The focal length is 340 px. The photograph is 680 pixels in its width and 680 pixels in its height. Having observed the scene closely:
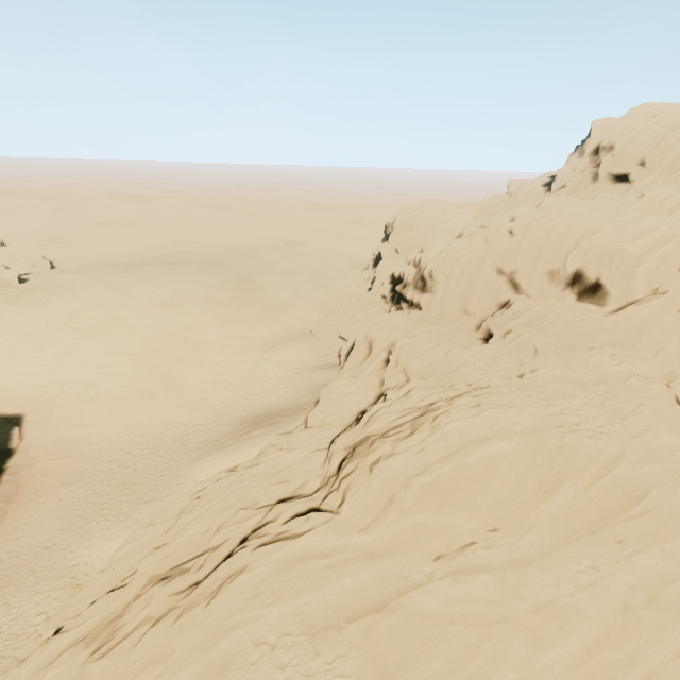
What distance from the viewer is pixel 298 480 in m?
17.0

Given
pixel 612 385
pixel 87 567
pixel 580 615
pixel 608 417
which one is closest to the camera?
pixel 580 615

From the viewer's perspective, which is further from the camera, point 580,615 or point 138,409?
point 138,409

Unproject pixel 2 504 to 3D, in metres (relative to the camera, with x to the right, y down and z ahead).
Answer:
(-22.05, 10.73, 22.22)

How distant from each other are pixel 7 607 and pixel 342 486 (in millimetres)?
20010

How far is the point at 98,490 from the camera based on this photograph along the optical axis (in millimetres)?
23750

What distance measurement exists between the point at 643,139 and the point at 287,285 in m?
45.8

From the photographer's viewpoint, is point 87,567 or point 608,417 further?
point 87,567

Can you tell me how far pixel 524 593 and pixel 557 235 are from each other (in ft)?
70.6

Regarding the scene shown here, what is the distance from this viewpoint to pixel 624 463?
12.4 m

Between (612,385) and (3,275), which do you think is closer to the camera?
(612,385)

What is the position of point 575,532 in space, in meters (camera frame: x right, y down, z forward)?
(8.49, 6.96, 12.27)

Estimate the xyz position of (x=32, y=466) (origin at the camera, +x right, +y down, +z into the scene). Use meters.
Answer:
(-22.15, 9.14, 24.48)

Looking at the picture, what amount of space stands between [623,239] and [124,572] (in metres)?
35.6

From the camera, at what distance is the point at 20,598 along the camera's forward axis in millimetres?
18297

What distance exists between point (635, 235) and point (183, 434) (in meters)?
36.1

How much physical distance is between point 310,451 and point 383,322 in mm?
15958

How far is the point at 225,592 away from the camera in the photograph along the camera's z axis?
11.2 m

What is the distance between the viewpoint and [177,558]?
15422 millimetres

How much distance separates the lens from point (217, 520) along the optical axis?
53.1 feet

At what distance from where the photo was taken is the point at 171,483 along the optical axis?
23.8 meters

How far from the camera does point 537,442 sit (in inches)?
494

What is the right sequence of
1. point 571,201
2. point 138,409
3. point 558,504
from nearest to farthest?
1. point 558,504
2. point 571,201
3. point 138,409
